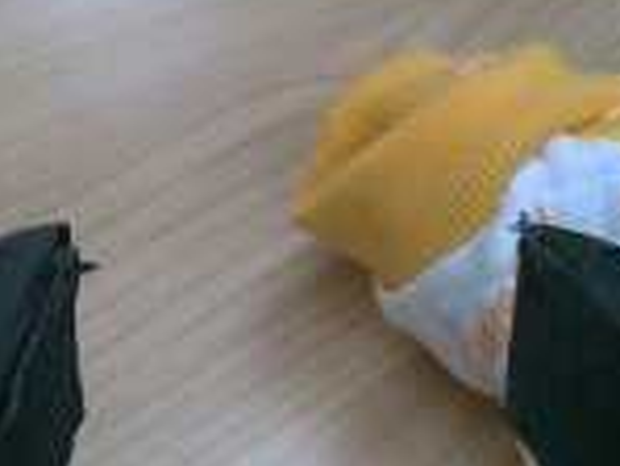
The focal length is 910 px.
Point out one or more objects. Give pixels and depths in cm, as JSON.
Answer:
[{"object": "ribbed orange collar", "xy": [443, 135], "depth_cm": 16.8}]

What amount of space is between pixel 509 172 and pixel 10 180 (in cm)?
12.3

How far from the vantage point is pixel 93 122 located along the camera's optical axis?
0.774 feet

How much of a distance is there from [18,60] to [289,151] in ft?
0.264

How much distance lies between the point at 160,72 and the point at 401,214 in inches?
4.22

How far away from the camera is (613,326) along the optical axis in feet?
0.276

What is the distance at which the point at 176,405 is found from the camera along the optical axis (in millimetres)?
191

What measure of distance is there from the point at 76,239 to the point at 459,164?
9.5cm

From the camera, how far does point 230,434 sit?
0.189m

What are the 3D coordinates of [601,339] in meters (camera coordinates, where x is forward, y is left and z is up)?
(0.086, -0.026, -0.010)

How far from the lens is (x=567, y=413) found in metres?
0.091

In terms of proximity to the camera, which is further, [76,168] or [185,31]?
[185,31]

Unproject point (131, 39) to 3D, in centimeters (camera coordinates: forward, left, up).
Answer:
(25.8, 5.2, 5.6)

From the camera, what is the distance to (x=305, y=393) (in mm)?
198

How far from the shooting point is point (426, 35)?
0.914ft

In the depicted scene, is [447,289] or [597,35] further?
[597,35]

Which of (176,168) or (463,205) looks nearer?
(463,205)

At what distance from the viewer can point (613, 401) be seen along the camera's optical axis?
0.084 m
